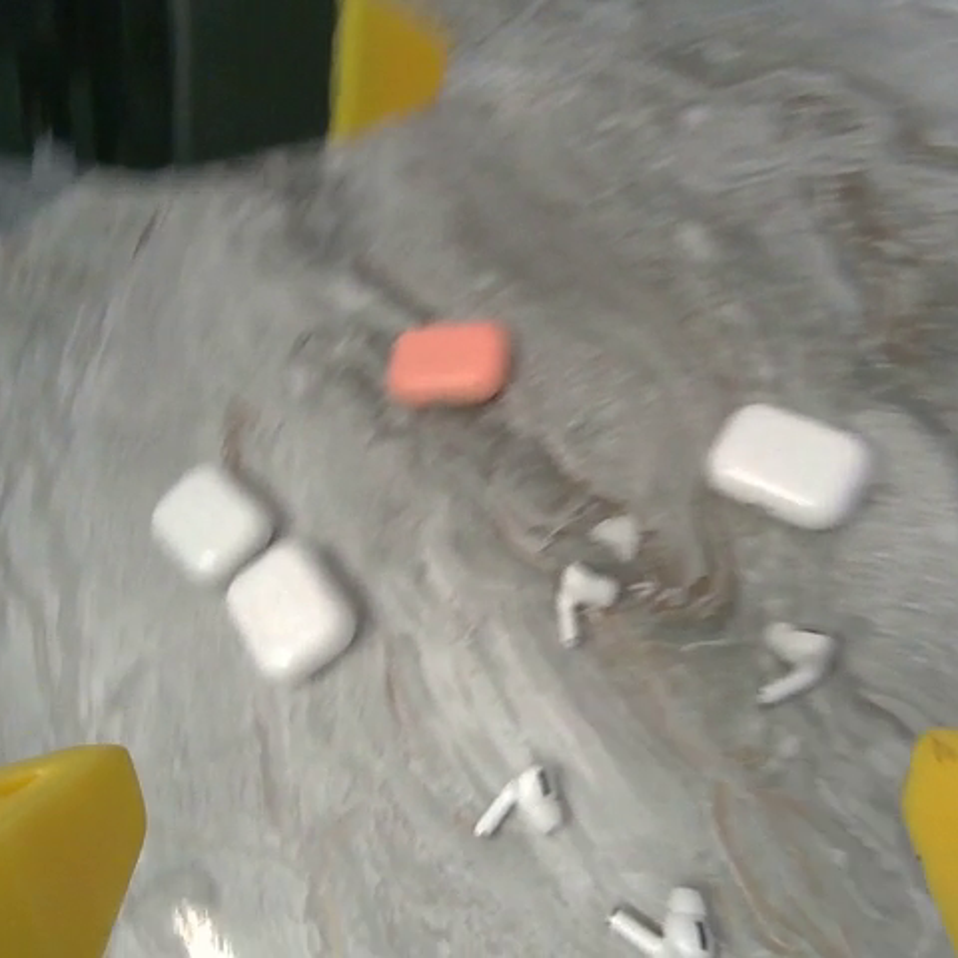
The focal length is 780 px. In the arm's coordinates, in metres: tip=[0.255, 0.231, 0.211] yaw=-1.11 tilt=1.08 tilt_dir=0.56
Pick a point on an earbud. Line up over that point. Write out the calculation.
Earbud: pixel (805, 649)
Spot straight below the gripper: (644, 939)
Gap right in the image ≈ 0.067 m
Gap up in the image ≈ 0.086 m
Image right, in the arm's axes = (cos(yaw), sin(yaw)) = (cos(-1.11), sin(-1.11)) = (0.445, -0.896)
Image up, in the arm's axes = (-sin(yaw), cos(yaw)) = (0.896, 0.445)
Move = gap right · image right + gap up · image up = 0.067 · (0.445, -0.896) + 0.086 · (0.896, 0.445) = (0.107, -0.022) m
Target = tip + move = (0.255, 0.231) + (0.107, -0.022) = (0.362, 0.209) m
Length of the move = √(0.107² + (-0.022)²) = 0.109 m
Lined up before the move (within 0.02 m)? 0.109 ≥ 0.02, so no
